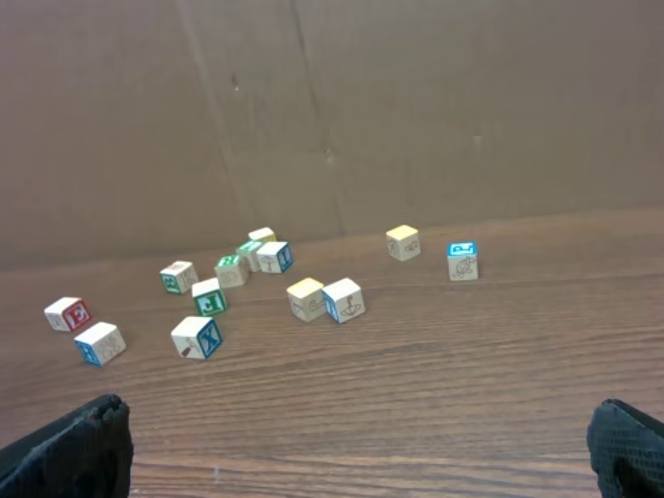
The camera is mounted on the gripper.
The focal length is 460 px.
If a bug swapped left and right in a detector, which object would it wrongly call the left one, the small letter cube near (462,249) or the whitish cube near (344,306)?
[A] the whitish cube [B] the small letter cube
B
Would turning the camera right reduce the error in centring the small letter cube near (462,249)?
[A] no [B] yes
B
